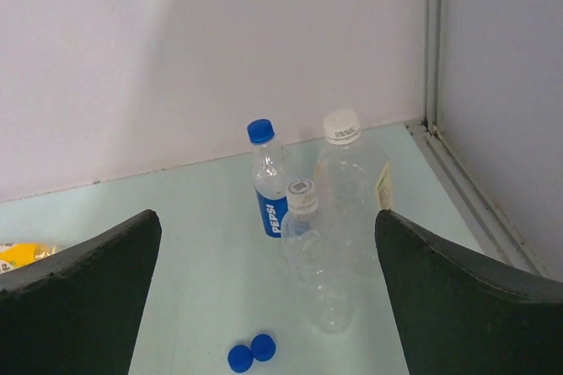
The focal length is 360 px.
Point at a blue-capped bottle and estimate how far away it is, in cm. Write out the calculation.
Location: (273, 174)
Opposite edges: (253, 181), (295, 174)
Span in pixels = sqrt((295 - 253)^2 + (181 - 174)^2) = 43 px
Physical span: about 5.3 cm
Depth = focal length * physical span / span in pixels = 360 * 5.3 / 43 = 44.4 cm
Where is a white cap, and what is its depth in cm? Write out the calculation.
Location: (342, 125)
Opposite edges: (324, 130), (360, 123)
Span in pixels = sqrt((360 - 324)^2 + (130 - 123)^2) = 37 px
Physical span: about 3.8 cm
Depth = focal length * physical span / span in pixels = 360 * 3.8 / 37 = 37.0 cm
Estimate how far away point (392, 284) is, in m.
0.127
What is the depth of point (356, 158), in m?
0.395
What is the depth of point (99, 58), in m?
0.728
